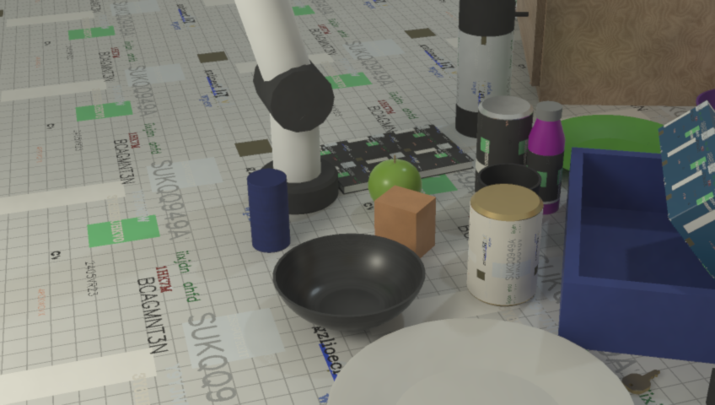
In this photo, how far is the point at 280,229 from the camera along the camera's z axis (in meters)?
1.13

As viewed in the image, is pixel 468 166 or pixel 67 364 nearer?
pixel 67 364

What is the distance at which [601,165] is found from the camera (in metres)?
1.18

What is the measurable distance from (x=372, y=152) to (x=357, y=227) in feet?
0.59

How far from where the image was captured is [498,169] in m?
1.13

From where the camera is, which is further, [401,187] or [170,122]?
[170,122]

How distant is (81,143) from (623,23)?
79.4 centimetres

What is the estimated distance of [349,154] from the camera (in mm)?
1331

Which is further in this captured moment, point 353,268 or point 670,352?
point 353,268

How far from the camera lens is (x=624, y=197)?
1.20 m

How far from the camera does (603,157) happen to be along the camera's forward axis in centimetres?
117.9

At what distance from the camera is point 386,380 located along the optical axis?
3.016ft

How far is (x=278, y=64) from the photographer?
1136 millimetres

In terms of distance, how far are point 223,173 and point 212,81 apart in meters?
0.33

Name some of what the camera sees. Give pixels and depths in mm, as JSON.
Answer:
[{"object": "bowl", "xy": [349, 280], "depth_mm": 1073}, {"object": "cylinder", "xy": [269, 210], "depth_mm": 1111}]

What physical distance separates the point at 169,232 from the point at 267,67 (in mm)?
230

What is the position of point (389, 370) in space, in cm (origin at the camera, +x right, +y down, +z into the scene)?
(3.0, 15.7, 92.9)

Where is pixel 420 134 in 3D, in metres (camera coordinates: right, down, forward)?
(0.088, -0.095, 1.384)
